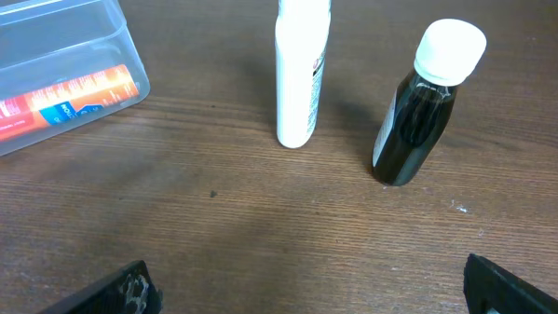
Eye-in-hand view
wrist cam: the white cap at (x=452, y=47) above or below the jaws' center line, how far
up: 6.3 cm

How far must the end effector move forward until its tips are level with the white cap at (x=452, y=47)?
8.9 cm

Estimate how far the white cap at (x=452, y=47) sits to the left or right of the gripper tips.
right: 7.7 cm

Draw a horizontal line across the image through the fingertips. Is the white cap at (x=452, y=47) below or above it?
above

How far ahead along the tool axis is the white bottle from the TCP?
12.1 cm

